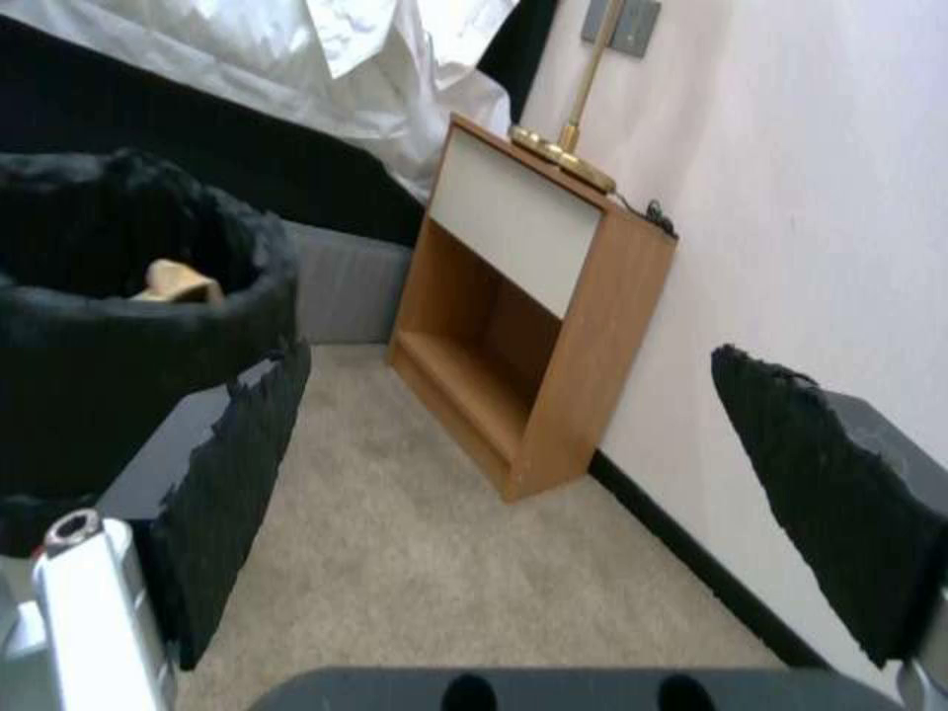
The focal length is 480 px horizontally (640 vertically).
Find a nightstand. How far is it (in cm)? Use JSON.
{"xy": [522, 325], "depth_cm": 122.8}
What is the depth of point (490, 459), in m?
0.909
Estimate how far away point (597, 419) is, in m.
1.038
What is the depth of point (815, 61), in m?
0.852
